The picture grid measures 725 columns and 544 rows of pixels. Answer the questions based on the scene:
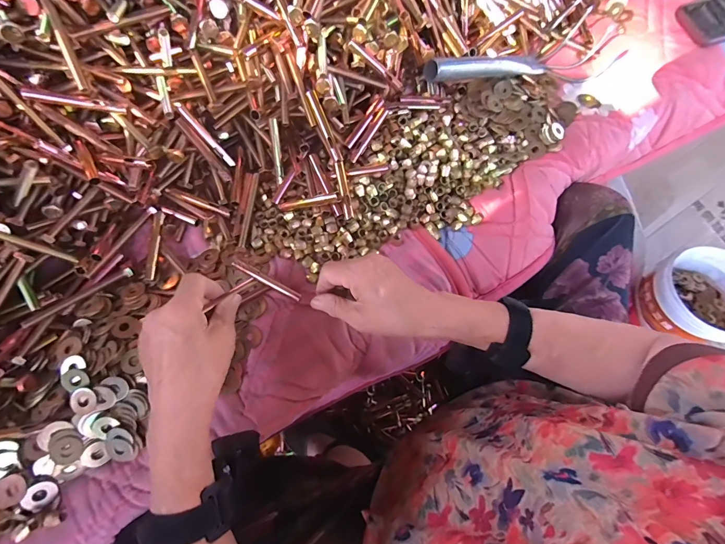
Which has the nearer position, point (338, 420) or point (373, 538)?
point (373, 538)

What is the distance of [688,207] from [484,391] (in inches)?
42.68

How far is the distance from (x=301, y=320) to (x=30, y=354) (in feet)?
0.889

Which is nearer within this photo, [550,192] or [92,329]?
[92,329]

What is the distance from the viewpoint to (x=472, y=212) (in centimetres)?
45.4

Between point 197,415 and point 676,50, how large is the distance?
0.812m

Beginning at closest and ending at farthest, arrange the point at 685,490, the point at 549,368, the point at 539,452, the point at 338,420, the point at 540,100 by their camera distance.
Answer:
the point at 685,490 → the point at 539,452 → the point at 549,368 → the point at 540,100 → the point at 338,420

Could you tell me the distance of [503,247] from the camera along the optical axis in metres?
0.444

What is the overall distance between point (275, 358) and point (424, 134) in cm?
32.7

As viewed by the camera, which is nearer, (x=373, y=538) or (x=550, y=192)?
(x=373, y=538)

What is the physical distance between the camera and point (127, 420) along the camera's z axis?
33.6 centimetres

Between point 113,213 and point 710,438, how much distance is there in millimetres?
576

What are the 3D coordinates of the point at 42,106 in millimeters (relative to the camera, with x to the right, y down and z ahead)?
(-325, -168, 355)

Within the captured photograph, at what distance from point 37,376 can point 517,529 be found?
0.449 metres

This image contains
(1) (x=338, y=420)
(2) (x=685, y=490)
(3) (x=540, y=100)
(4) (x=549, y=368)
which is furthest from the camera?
(1) (x=338, y=420)

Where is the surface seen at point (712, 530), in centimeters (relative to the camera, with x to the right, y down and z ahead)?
(16.8, 12.4, 16.6)

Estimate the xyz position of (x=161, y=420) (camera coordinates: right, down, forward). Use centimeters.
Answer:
(-14.9, 11.0, 25.7)

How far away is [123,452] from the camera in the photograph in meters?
0.335

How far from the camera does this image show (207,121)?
42.8cm

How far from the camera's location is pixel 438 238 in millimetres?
441

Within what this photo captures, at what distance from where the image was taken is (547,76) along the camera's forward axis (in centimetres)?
53.7

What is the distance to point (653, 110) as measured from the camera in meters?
0.504

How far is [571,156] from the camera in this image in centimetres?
46.7
